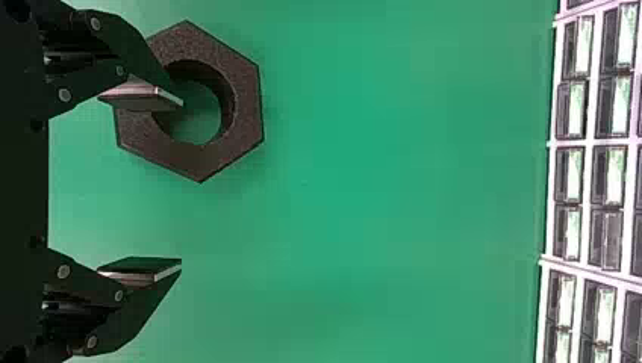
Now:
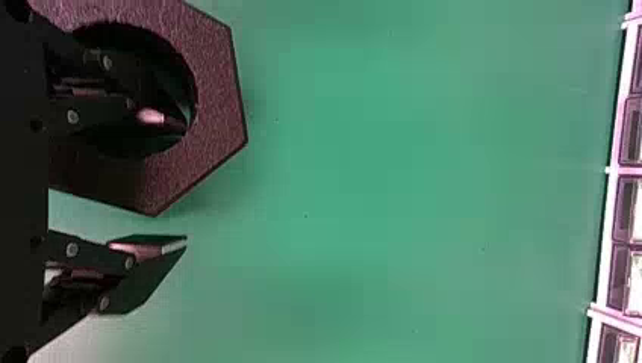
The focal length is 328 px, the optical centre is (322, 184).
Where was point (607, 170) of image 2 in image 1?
[548, 144]
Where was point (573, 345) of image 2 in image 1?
[528, 289]
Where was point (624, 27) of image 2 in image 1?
[554, 26]
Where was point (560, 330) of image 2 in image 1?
[517, 277]
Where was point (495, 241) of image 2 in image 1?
[457, 205]
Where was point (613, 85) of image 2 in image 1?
[549, 74]
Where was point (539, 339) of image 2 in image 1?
[499, 284]
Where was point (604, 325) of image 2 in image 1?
[551, 270]
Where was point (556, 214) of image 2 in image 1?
[507, 182]
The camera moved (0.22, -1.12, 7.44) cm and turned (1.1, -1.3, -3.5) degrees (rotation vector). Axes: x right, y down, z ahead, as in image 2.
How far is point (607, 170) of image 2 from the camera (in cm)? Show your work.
Same point in image 1: (548, 144)
Lens distortion: small
Corrected for the turn = (548, 144) rotated by (-1.1, 1.3, 3.5) degrees = (561, 164)
Parallax in x = 561 − 607 = -46 px
Pixels from centre = 561 − 322 = 239 px
Depth = (focal length × move right − pixels from centre × move ahead) / parallax = (328 × 0.22 − 239 × 7.44) / (-46) = (72.16 − 1778.16) / (-46) = -1706 / (-46) = 37.1 cm
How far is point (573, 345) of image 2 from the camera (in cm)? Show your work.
Same point in image 1: (528, 289)
Lens distortion: small
Corrected for the turn = (528, 289) rotated by (-1.1, 1.3, 3.5) degrees = (533, 310)
Parallax in x = 533 − 573 = -40 px
Pixels from centre = 533 − 322 = 211 px
Depth = (focal length × move right − pixels from centre × move ahead) / parallax = (328 × 0.22 − 211 × 7.44) / (-40) = (72.16 − 1569.84) / (-40) = -1497.68 / (-40) = 37.4 cm
